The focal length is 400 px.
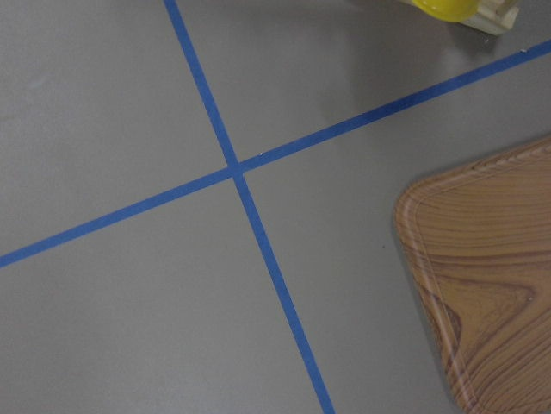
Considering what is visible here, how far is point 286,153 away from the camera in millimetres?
351

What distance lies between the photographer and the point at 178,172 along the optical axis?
1.176 feet

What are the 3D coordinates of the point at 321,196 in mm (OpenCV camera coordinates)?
(40, -11, 350)

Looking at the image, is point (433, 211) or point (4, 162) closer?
point (433, 211)

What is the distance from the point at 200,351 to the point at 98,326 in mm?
98

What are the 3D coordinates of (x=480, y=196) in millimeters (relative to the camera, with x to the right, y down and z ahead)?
(167, -10, 326)

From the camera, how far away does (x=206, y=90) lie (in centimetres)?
35.4

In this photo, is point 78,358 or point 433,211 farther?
point 78,358

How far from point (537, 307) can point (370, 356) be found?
0.465ft

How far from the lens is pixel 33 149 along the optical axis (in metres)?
0.37

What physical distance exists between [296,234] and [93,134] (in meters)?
0.20

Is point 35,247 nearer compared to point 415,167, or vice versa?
point 415,167

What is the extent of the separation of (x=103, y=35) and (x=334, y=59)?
0.21m

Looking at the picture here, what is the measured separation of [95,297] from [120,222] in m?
0.07

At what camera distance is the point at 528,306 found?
1.066 feet

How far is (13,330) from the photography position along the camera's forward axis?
0.38 metres

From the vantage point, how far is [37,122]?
367mm

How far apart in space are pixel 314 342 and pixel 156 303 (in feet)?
0.48

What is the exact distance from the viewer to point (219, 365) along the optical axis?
0.36m

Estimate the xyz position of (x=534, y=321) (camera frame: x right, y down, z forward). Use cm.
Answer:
(21.1, 9.2, 32.4)

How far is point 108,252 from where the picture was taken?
36.6 cm
